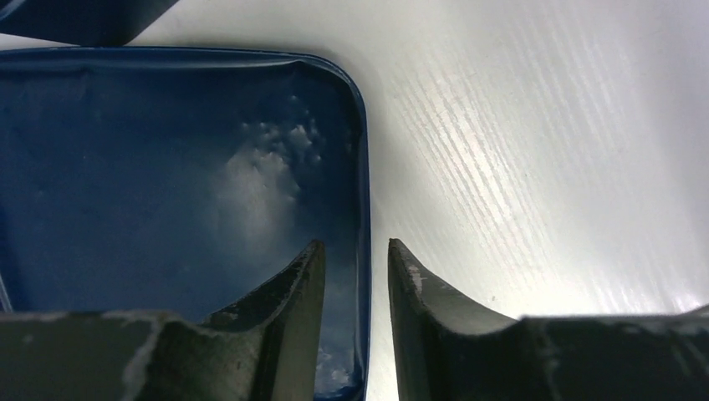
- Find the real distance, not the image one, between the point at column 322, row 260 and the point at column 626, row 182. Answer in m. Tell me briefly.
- Estimated: 0.137m.
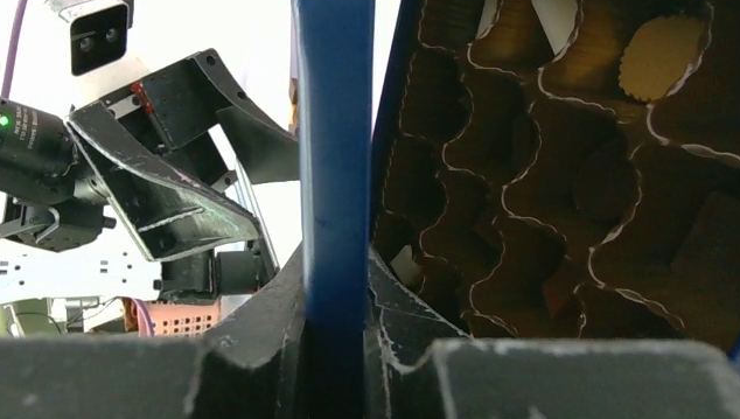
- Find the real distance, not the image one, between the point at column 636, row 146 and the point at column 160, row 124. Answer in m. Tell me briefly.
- Estimated: 0.275m.
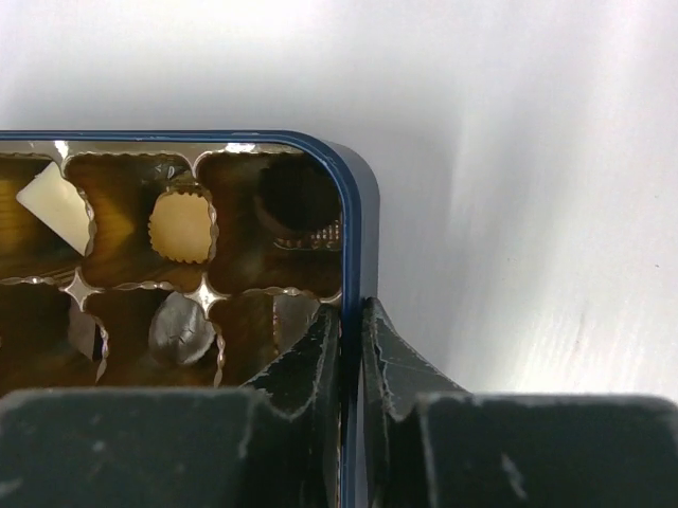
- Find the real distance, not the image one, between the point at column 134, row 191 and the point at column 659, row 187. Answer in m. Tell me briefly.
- Estimated: 0.182m.
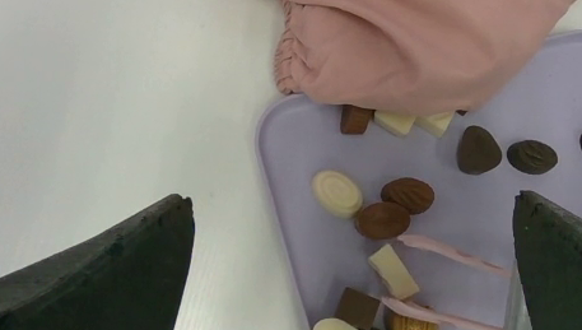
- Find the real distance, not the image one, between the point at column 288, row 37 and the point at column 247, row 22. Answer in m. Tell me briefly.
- Estimated: 0.047m.
